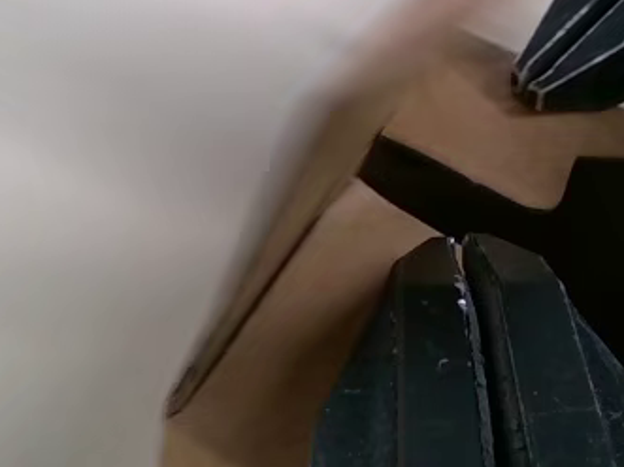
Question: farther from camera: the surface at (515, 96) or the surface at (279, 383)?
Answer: the surface at (515, 96)

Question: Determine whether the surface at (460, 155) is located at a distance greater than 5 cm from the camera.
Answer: yes

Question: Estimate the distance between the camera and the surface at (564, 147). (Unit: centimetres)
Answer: 13 cm

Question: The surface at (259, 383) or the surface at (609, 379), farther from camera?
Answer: the surface at (259, 383)

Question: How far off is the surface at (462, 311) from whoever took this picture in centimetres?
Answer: 7 cm

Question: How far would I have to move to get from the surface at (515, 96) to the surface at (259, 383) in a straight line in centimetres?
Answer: 8 cm

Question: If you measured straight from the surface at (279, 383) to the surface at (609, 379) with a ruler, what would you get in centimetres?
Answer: 4 cm

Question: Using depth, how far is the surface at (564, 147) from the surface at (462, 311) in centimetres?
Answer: 7 cm

